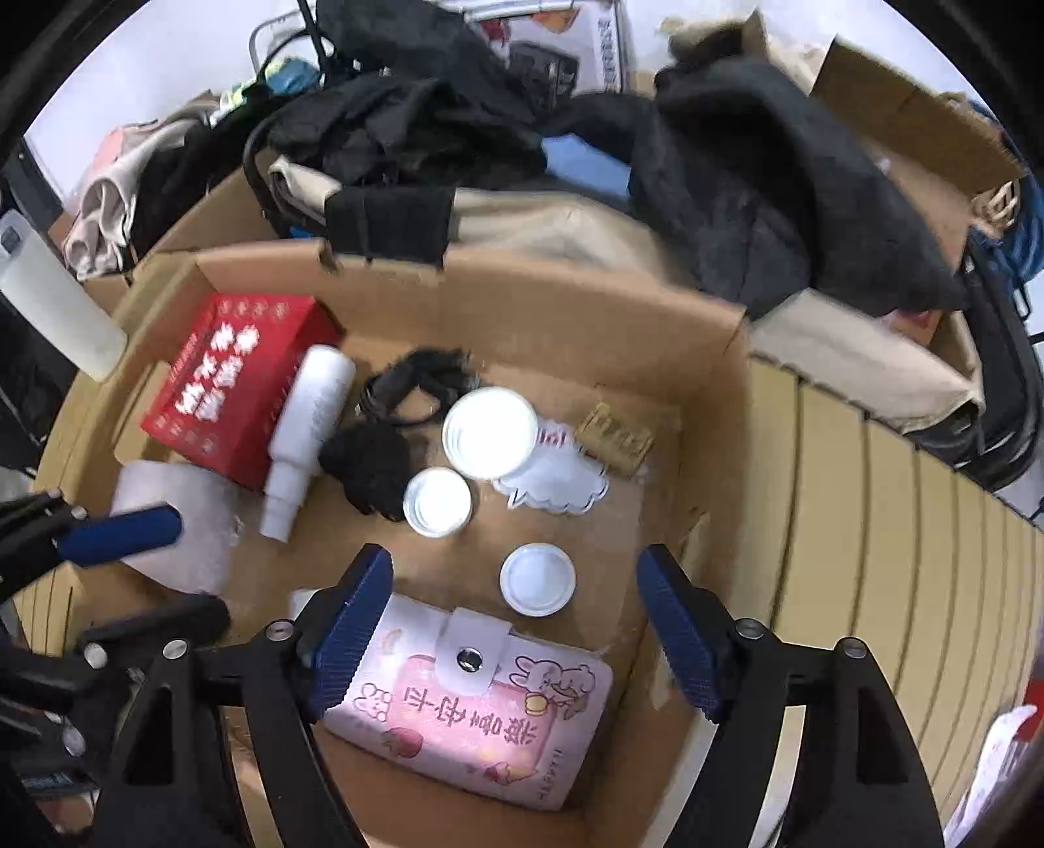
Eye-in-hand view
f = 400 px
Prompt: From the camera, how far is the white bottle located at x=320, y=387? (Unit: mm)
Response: 174 millimetres.

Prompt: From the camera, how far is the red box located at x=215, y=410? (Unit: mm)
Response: 167 millimetres.

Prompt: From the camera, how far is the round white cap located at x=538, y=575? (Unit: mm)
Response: 157 millimetres.

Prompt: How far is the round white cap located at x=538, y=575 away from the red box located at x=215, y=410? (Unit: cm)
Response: Close to 18.1 centimetres.

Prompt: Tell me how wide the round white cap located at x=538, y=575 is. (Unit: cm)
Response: roughly 3.1 centimetres

